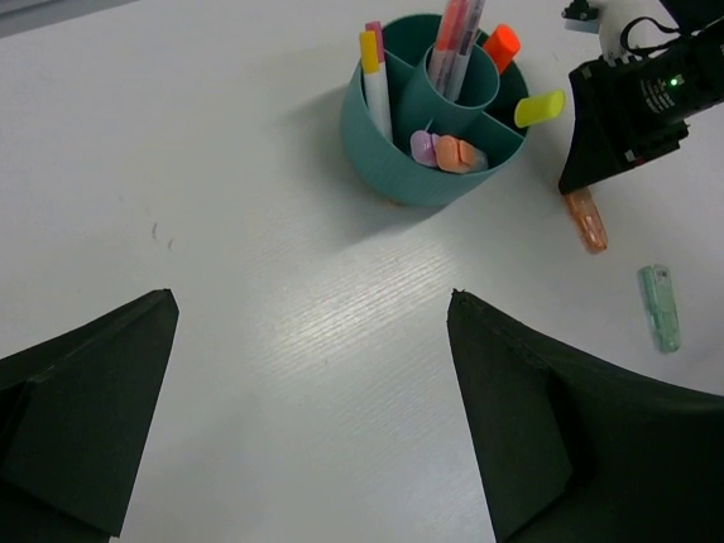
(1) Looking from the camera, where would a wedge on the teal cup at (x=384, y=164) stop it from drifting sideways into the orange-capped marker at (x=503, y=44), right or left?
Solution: right
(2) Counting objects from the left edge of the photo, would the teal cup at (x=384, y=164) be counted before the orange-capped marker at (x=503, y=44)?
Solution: yes
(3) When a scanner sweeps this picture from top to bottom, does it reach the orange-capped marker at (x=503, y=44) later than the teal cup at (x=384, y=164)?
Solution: no
